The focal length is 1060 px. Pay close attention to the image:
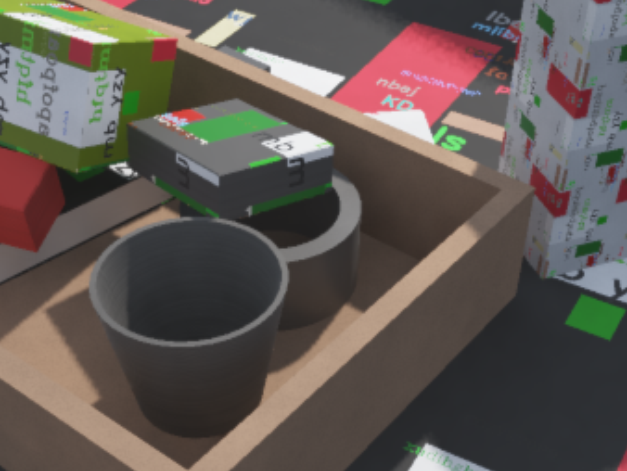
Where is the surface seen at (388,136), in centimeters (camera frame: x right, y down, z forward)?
(4.1, -5.4, 58.5)

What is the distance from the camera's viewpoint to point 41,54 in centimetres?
55.3

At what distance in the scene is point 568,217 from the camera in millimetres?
582

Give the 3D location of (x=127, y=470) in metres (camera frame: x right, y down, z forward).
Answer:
(-0.073, 0.091, 0.408)

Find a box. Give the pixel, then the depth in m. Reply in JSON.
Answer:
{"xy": [230, 158], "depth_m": 0.534}

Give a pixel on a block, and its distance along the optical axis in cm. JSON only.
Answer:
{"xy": [12, 199], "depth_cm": 55.4}

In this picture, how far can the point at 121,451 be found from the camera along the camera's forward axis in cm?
41.1

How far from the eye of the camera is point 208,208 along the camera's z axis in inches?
20.91

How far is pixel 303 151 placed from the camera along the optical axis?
546mm

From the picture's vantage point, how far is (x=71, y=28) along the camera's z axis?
0.560 m

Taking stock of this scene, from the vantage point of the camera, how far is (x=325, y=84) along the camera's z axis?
0.773 metres

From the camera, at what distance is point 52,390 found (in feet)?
1.433
